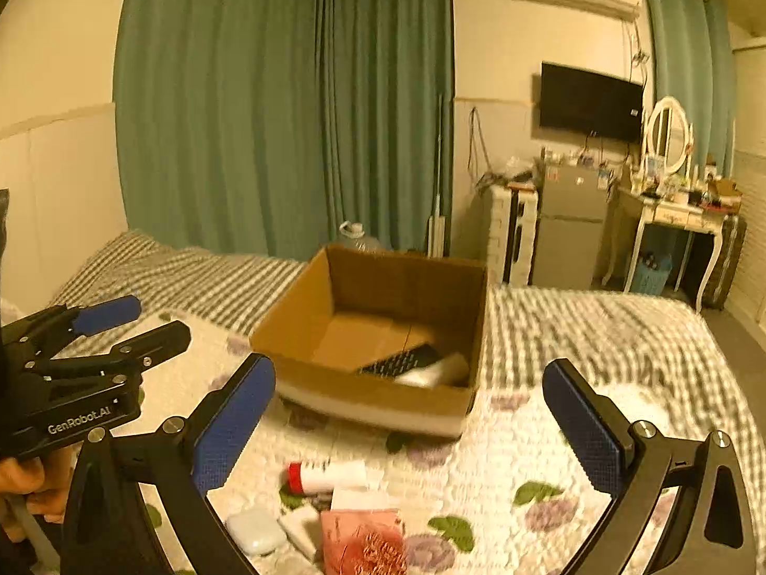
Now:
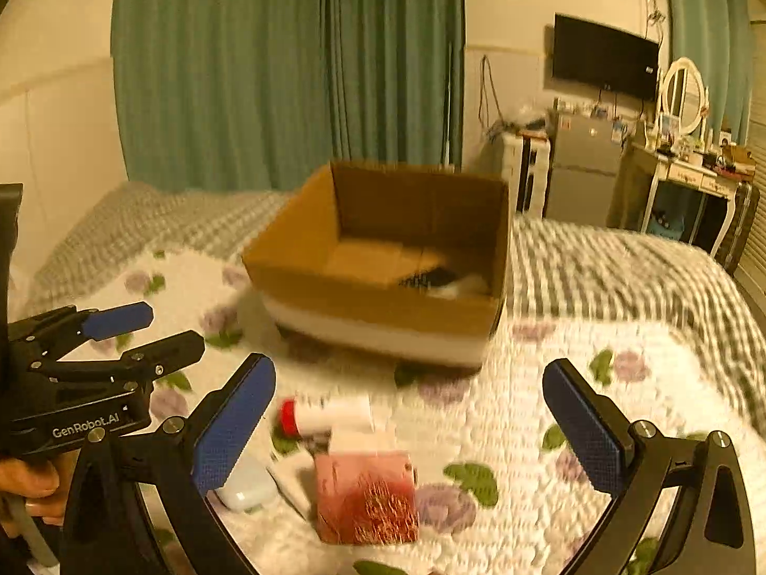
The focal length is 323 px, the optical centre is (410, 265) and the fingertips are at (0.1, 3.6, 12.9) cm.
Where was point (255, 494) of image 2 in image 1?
[267, 541]
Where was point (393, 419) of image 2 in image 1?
[385, 479]
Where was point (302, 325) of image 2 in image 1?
[303, 399]
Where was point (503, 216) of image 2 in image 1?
[482, 302]
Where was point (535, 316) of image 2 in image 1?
[512, 387]
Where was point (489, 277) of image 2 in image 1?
[470, 353]
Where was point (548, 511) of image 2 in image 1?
[516, 555]
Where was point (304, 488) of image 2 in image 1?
[310, 537]
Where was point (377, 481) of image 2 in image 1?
[373, 532]
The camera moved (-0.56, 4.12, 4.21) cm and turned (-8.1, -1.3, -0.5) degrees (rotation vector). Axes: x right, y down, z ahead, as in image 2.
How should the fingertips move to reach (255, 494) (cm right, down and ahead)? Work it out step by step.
Match in image 1: (267, 541)
Lens distortion: too large to triangulate
Depth by eye ≈ 17.2 cm
Right of the camera ≈ -11.4 cm
Down from the camera ≈ 16.8 cm
From the fingertips = (right, down, depth) − fingertips = (-11.4, 16.8, 17.2) − (0.1, 3.6, 12.9) = (-11.5, 13.2, 4.3) cm
Between the fingers? no
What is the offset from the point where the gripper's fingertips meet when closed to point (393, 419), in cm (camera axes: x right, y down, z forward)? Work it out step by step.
Match in image 1: (385, 479)
Lens distortion: too large to triangulate
Depth by eye ≈ 25.4 cm
Right of the camera ≈ -1.4 cm
Down from the camera ≈ 13.2 cm
From the fingertips = (right, down, depth) − fingertips = (-1.4, 13.2, 25.4) − (0.1, 3.6, 12.9) = (-1.5, 9.6, 12.5) cm
Between the fingers? no
